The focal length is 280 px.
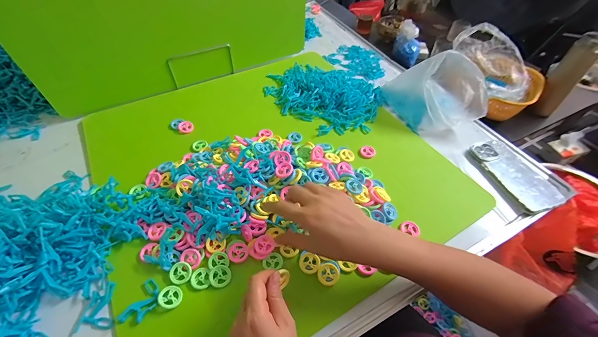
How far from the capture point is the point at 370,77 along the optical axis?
2.314ft

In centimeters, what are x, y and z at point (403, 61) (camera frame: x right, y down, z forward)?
(36.4, -37.2, 97.0)

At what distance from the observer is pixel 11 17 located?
0.540m

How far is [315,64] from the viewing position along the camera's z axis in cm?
72.1

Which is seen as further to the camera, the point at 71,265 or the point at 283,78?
the point at 283,78

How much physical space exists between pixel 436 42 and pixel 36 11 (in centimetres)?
105.0

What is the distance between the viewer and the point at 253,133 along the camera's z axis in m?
0.600

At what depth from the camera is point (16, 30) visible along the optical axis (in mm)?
548

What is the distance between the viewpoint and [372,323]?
0.365m

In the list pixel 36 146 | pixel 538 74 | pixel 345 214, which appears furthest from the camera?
pixel 538 74

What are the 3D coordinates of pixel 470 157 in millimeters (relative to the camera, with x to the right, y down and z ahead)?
(340, -21, 551)

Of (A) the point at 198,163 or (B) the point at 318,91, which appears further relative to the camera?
(B) the point at 318,91

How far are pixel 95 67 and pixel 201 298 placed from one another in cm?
59.3

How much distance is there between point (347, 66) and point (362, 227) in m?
0.538

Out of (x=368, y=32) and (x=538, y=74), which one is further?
(x=368, y=32)

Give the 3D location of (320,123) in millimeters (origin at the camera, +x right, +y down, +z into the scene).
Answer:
(46, -97, 603)

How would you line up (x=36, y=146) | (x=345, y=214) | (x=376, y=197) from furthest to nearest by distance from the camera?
(x=36, y=146) > (x=376, y=197) > (x=345, y=214)

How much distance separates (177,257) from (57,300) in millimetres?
152

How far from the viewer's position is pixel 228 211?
428mm

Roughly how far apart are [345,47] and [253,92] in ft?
1.063

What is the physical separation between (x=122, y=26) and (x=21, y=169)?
38.0 cm

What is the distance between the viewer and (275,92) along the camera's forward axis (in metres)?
0.658

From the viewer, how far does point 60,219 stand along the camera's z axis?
1.320 ft
